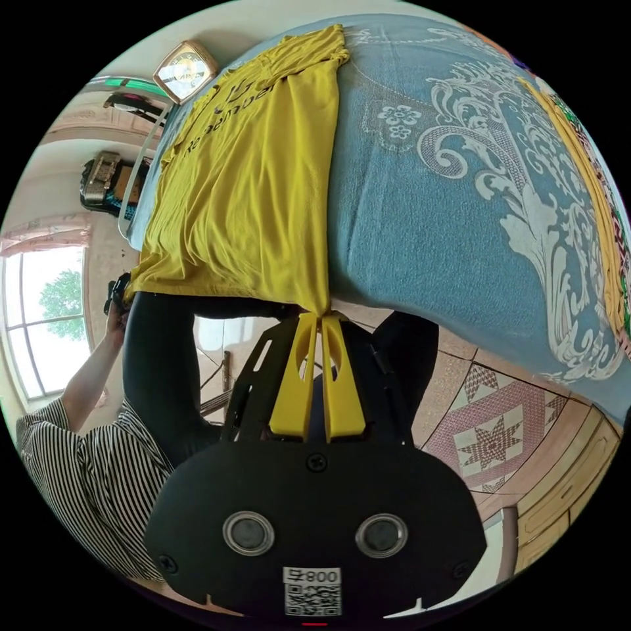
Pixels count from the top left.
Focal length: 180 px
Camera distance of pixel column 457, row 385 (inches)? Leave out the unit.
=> 23.8
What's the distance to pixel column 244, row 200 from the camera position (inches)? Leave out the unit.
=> 7.3
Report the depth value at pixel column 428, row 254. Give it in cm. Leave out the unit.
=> 11.6
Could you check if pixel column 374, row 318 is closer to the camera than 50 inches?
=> yes
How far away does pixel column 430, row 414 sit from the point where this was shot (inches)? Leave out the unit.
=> 26.4
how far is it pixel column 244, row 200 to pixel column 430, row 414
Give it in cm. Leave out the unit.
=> 95.6
